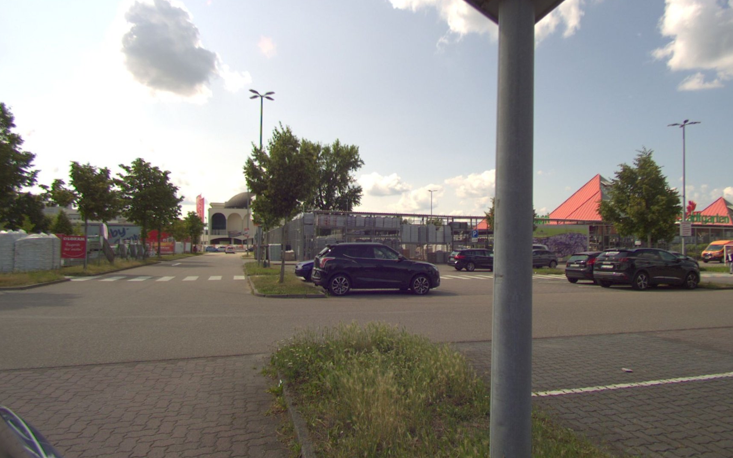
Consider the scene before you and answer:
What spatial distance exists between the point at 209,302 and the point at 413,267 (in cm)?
599

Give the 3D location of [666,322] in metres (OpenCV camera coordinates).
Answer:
(6.24, 1.89, 8.78)

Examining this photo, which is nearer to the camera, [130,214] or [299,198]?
[299,198]

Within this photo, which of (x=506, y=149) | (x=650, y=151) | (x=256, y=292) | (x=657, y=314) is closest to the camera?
(x=506, y=149)

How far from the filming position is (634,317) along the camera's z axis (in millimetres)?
9378

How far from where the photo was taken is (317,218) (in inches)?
1548

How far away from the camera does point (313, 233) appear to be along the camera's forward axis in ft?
144

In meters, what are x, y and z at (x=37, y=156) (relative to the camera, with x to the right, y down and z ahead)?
(-10.57, -2.27, 13.90)

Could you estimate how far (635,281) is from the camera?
15778mm

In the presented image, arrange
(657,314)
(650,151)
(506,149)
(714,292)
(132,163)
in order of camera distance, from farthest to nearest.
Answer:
(132,163) → (650,151) → (714,292) → (657,314) → (506,149)

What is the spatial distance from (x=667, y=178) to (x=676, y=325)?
15352 mm

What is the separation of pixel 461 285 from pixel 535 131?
1678 cm

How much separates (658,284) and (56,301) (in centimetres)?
1962

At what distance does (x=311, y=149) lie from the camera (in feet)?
52.2

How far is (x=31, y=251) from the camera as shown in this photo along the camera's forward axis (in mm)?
19312

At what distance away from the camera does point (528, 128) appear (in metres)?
2.30

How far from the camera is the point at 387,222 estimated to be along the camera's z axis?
41.1m

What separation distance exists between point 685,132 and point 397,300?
3750 centimetres

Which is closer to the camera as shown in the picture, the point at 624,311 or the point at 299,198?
the point at 624,311

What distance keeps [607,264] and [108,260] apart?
25.7 meters

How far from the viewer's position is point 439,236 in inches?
1675

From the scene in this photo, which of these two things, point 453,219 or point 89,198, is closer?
point 89,198

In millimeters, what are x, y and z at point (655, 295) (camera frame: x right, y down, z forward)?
(10088, 2246, 14731)
